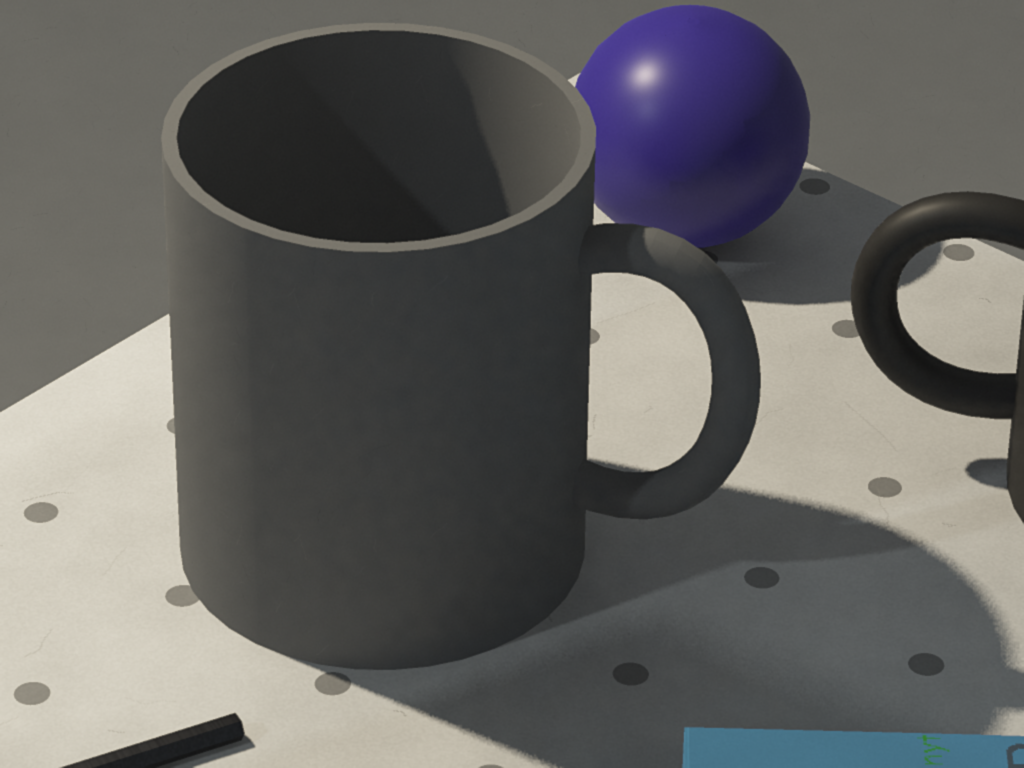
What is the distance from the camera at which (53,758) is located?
2.646 ft

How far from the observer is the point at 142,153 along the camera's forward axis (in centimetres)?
272.9

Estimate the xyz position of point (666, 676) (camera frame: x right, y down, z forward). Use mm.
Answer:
(32, 60, 829)

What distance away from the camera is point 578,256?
0.803m

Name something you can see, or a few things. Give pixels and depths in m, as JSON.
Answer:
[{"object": "ball", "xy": [695, 123], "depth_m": 0.921}]

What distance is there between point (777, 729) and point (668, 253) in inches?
3.91

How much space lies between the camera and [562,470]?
828 mm

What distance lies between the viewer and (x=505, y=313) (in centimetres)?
78.9

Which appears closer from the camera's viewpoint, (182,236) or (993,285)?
(182,236)

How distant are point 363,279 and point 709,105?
6.69 inches

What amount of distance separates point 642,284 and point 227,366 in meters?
0.171

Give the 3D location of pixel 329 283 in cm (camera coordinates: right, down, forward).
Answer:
(-3.5, -1.9, 77.6)

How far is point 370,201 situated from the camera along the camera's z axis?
0.863 m

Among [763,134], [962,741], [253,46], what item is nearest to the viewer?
[962,741]

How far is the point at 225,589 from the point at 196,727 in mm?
39

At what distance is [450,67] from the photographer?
841 millimetres

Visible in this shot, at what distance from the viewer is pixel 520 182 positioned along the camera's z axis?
2.777 feet

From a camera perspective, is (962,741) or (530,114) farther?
(530,114)
